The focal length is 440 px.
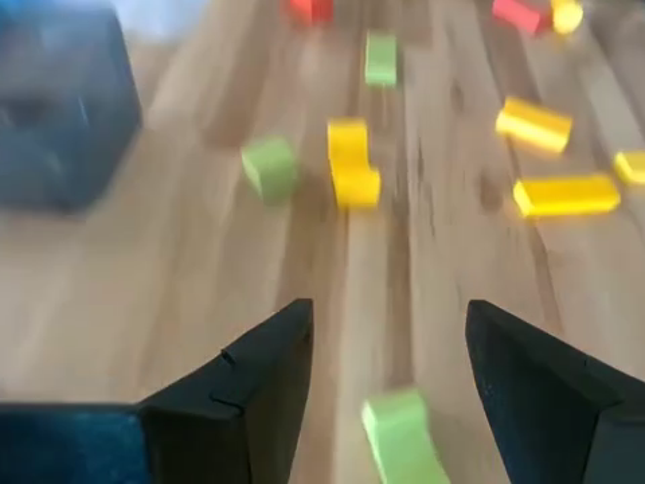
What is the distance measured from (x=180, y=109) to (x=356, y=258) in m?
0.215

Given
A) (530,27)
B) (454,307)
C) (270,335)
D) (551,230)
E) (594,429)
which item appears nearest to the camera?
(594,429)

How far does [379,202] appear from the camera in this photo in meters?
0.332

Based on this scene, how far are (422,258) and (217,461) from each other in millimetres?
269

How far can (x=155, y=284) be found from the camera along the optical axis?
0.292 meters

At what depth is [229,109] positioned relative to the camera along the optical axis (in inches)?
15.51

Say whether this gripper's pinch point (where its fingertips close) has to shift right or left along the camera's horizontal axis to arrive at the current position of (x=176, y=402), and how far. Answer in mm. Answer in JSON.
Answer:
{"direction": "left", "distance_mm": 39}

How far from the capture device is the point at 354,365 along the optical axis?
25.9 cm

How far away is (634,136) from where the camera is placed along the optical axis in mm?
378

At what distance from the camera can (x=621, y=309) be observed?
0.912ft

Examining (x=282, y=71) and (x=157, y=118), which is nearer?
(x=157, y=118)

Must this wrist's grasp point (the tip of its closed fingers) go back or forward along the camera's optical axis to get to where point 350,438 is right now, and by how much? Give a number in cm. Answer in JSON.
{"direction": "forward", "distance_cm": 12.7}

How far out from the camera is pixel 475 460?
0.228 meters

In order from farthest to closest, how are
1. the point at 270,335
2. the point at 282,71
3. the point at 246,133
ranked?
the point at 282,71 > the point at 246,133 > the point at 270,335

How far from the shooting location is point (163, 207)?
329 millimetres

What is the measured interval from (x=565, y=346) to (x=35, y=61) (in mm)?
444

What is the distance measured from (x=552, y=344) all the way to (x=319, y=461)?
0.609 feet

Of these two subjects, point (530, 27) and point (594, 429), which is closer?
point (594, 429)

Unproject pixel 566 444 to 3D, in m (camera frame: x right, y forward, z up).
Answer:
(0.038, 0.065, -0.032)

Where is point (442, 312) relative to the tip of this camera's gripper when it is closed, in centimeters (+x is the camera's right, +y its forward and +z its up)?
(6.0, 17.1, -2.6)

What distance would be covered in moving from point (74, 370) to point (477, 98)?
0.389 metres

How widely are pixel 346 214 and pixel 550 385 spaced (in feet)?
0.860

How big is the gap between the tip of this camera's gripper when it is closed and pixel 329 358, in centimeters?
16.3

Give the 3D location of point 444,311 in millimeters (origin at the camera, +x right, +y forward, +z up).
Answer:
(80, 280, -45)

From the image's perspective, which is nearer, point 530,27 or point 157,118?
point 157,118

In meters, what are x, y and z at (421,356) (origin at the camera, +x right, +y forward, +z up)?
(0.061, 0.261, -0.070)

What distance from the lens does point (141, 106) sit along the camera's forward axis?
15.52 inches
